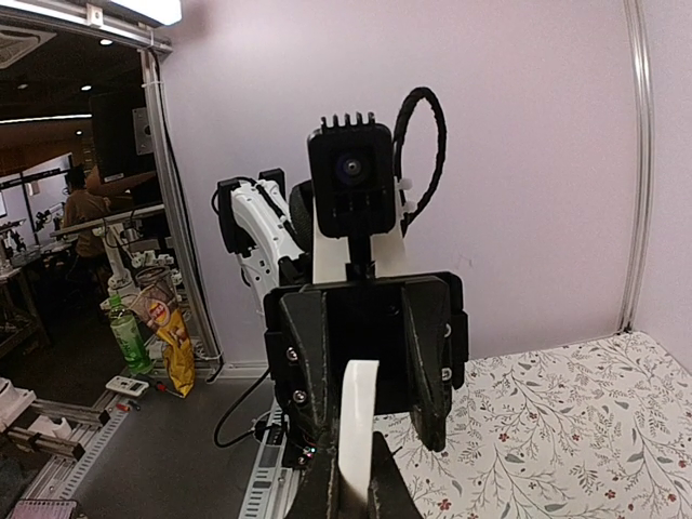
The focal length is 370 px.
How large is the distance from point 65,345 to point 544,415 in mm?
3523

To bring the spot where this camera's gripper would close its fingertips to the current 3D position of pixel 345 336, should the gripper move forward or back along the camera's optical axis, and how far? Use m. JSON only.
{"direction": "forward", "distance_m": 0.080}

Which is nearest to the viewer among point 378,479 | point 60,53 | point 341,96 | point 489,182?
point 378,479

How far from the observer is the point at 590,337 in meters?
0.785

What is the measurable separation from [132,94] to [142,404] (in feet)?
2.337

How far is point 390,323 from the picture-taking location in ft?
0.565

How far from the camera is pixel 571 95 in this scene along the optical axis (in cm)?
60.5

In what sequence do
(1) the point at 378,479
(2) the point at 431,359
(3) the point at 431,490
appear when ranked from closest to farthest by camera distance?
1. (1) the point at 378,479
2. (2) the point at 431,359
3. (3) the point at 431,490

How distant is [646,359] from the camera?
0.596m

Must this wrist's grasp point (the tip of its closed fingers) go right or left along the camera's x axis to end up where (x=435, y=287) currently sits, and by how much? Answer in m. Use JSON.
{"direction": "right", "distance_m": 0.037}

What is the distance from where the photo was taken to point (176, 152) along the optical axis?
67.5cm

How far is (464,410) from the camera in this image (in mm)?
602

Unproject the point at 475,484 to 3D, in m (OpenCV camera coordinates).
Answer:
(0.186, 0.333, 0.447)

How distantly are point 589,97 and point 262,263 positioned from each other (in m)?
0.714

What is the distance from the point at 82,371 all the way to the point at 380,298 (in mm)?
2942

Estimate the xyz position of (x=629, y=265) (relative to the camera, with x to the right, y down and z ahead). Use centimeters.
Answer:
(68.3, 2.0, 71.4)

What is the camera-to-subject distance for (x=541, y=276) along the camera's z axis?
73.7cm

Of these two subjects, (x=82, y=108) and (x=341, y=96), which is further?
(x=82, y=108)

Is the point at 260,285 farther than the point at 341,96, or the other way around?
the point at 341,96

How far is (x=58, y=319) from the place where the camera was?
2902 millimetres

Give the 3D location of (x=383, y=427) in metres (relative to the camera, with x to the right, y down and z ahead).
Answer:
(0.062, 0.296, 0.594)

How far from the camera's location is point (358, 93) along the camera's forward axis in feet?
2.070

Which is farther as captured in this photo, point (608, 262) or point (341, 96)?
point (608, 262)

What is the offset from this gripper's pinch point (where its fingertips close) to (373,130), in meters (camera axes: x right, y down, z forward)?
(0.009, -0.104, 0.051)

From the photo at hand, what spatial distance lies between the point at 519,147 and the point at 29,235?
167.47 inches

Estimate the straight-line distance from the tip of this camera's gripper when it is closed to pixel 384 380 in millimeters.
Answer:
83

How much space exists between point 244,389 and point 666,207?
1000mm
